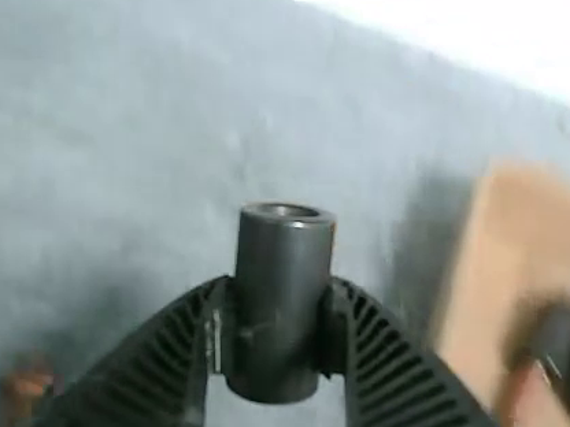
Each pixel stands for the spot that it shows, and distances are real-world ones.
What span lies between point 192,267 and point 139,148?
0.08m

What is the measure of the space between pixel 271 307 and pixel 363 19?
360 mm

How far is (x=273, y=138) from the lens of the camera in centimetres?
32.4

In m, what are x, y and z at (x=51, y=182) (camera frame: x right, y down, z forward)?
(-0.100, -0.013, 0.269)

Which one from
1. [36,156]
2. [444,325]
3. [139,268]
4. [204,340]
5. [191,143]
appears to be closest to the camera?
[204,340]

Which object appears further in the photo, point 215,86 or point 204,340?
point 215,86

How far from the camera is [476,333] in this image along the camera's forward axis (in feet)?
0.86

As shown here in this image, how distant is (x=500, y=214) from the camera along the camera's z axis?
30.0 cm

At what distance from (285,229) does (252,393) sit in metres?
0.03

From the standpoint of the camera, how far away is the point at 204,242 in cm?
26.4

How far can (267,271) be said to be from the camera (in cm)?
12.0

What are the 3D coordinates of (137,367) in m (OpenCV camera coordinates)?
(-0.023, 0.024, 0.098)

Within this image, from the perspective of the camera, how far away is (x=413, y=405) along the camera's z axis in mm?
94

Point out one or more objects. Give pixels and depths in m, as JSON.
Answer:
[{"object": "black sleeve", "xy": [282, 259], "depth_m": 0.119}]

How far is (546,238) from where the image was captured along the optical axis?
299 millimetres

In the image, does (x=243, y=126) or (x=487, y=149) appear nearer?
(x=243, y=126)

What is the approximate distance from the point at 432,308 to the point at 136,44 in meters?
0.23

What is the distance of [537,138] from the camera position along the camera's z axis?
0.38m
